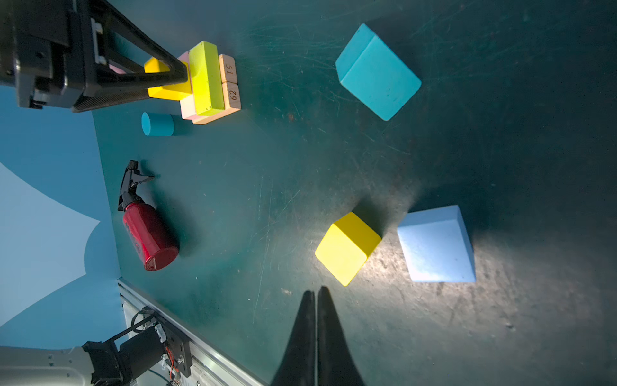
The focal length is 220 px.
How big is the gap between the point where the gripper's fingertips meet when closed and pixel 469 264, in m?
0.08

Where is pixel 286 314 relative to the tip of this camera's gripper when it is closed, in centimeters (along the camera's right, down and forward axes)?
(-2.5, 8.6, 13.4)

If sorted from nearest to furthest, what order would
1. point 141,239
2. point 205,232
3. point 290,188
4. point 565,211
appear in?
point 565,211 < point 290,188 < point 205,232 < point 141,239

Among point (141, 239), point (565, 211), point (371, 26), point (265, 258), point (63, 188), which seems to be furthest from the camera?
point (63, 188)

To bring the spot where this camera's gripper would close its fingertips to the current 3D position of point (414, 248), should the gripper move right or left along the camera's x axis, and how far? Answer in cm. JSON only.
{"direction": "right", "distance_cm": 5.7}

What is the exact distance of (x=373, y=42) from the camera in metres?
0.12

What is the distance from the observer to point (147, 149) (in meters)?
0.39

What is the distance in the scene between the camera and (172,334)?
0.40m

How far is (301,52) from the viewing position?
0.18 m

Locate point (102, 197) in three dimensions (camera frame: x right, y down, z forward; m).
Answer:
(-0.569, 0.054, 0.588)

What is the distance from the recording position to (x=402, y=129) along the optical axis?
14.2cm

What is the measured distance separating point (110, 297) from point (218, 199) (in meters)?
0.63

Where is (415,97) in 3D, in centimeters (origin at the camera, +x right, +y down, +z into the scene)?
(6.5, -4.6, 13.5)

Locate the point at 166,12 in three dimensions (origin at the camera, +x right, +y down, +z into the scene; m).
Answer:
(-0.196, -0.207, 0.292)

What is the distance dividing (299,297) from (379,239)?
0.354 ft

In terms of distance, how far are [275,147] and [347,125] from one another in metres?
0.08

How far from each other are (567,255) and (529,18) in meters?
0.11

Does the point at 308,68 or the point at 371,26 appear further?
the point at 308,68

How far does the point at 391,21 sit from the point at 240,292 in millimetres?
300

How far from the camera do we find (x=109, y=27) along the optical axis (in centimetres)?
17.1

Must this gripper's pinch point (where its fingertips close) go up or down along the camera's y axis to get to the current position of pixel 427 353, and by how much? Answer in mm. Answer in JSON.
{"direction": "down", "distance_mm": 65}

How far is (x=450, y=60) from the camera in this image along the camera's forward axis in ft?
0.40

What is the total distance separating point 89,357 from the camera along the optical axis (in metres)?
0.34

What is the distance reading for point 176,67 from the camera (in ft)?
0.67

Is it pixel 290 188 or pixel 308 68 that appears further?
pixel 290 188

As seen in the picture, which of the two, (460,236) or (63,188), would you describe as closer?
(460,236)

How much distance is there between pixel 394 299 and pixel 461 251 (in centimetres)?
7.5
